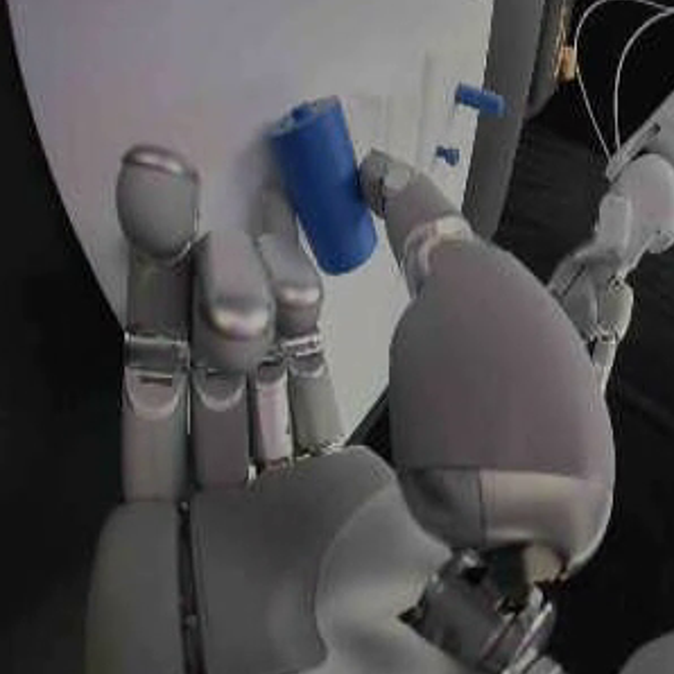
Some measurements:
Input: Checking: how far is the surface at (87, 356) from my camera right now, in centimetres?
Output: 10.7 cm
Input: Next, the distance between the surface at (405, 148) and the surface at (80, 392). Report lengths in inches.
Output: 9.2 in
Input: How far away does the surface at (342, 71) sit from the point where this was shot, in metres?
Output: 0.132 m
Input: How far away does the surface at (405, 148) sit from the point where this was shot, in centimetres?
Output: 20.2 cm
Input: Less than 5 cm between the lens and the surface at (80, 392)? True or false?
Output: false
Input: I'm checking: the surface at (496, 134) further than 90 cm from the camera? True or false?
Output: false
